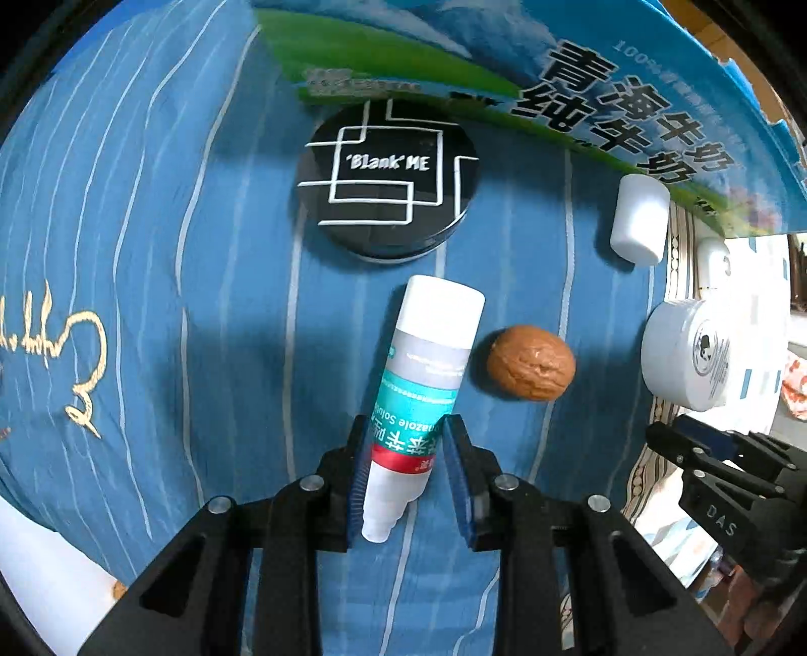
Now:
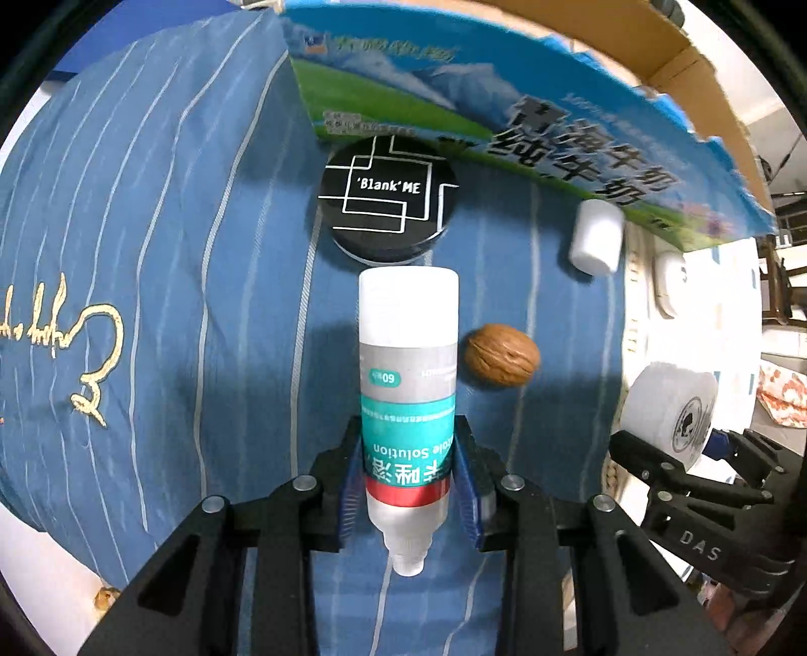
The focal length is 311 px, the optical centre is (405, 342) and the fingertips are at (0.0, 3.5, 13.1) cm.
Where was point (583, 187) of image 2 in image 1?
[625, 159]
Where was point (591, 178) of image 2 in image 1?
[635, 149]
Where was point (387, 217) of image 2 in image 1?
[388, 203]
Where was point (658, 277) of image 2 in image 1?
[700, 267]
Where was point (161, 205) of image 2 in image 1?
[133, 200]
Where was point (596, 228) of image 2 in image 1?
[641, 210]
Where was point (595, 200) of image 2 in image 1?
[639, 175]
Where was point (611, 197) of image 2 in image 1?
[655, 172]
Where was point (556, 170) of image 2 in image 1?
[594, 137]
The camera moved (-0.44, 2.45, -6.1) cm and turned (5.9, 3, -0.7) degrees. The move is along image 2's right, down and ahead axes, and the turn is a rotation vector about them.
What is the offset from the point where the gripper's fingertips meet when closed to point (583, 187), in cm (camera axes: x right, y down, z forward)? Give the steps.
In image 1: (625, 159)
Lens distortion: too large to triangulate
Estimated depth ≈ 15.7 cm
Right of the camera ≈ 11.4 cm
Down from the camera ≈ -9.9 cm
Offset = (right, down, depth) - fingertips = (11.4, -9.9, 15.7) - (0.0, 3.5, 13.1) = (11.4, -13.4, 2.6) cm
Between the fingers? no
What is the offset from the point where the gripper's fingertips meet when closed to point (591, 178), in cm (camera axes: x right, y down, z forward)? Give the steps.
In image 1: (635, 149)
Lens distortion: too large to triangulate
Estimated depth ≈ 14.5 cm
Right of the camera ≈ 11.3 cm
Down from the camera ≈ -10.0 cm
Offset = (right, down, depth) - fingertips = (11.3, -10.0, 14.5) - (0.0, 3.5, 13.1) = (11.3, -13.5, 1.4) cm
Between the fingers? no
